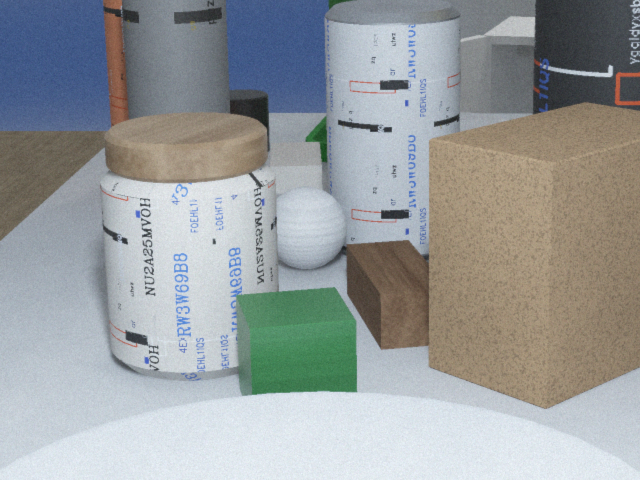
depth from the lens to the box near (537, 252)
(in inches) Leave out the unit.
19.9
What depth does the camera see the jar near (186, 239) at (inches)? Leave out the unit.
20.8
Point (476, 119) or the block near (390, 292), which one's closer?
block near (390, 292)
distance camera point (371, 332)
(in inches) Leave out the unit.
23.5
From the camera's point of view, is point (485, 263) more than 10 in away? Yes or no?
Yes.
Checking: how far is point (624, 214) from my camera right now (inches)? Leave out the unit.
20.7
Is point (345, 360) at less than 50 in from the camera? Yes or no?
Yes.
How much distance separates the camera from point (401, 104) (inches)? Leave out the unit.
26.2
